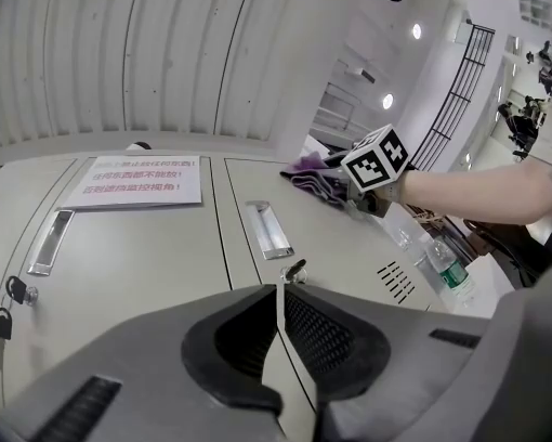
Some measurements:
Q: Next: the spot at pixel (176, 147) or the cloth at (312, 178), which is closer to the camera?
A: the cloth at (312, 178)
Q: hey which is further back, the spot at pixel (150, 272) or the spot at pixel (239, 180)
A: the spot at pixel (239, 180)
Q: Is the spot at pixel (409, 70) at a shallower depth than the spot at pixel (230, 251)? True or false?
A: false
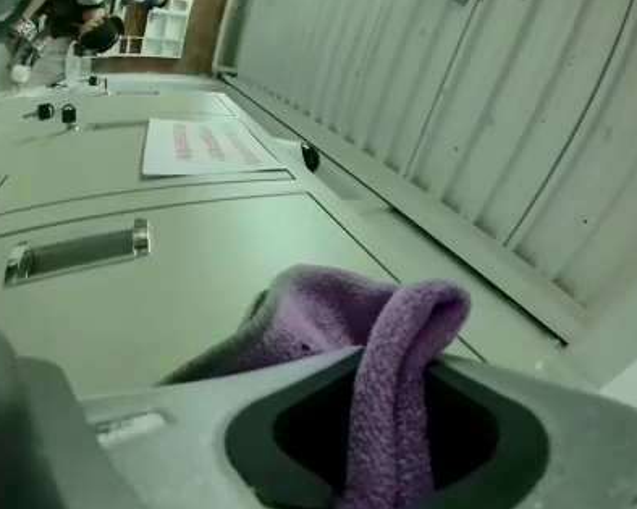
Q: Next: the cloth at (371, 378) or the spot at pixel (435, 259), which is closer to the camera?
A: the cloth at (371, 378)
Q: hey which is further back, the spot at pixel (372, 193) or the spot at pixel (181, 270)
A: the spot at pixel (372, 193)
Q: Is the spot at pixel (403, 380) at a shallower depth than the spot at pixel (358, 159)? True or false?
A: true
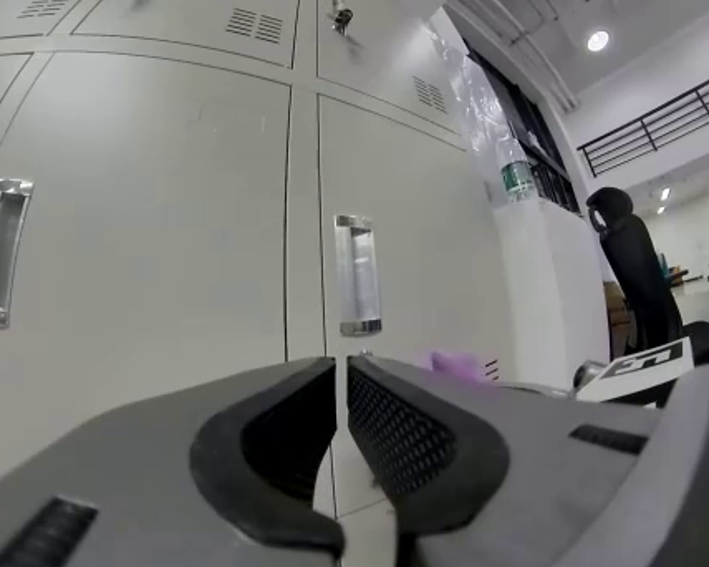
Q: Next: the spot at pixel (325, 30) or the spot at pixel (514, 292), which is closer to the camera?
A: the spot at pixel (325, 30)
Q: hey which is further back, the spot at pixel (448, 264) or the spot at pixel (534, 92)
A: the spot at pixel (534, 92)
Q: Is the spot at pixel (413, 68) at a shallower depth than the spot at pixel (458, 405)? True or false?
A: false
